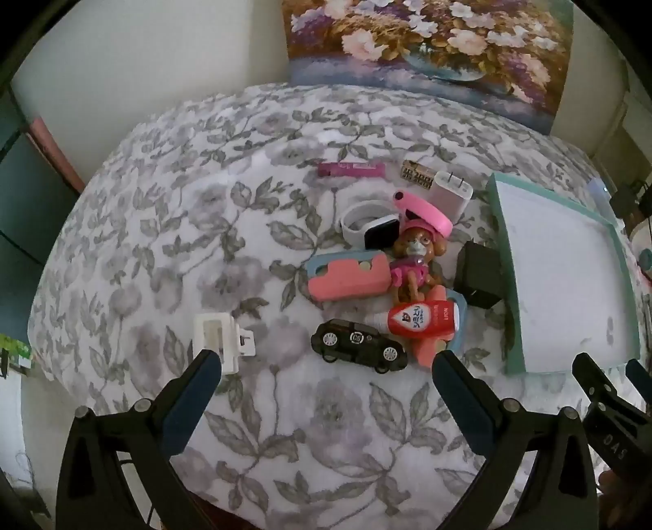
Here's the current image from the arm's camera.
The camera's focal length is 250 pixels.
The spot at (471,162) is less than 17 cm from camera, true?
No

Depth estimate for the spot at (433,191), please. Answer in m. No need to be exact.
0.23 m

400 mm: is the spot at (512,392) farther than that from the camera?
No

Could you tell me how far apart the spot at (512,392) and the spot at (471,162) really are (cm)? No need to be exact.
29 cm

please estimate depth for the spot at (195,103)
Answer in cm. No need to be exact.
45 cm

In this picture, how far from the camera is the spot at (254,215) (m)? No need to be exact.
0.27 m

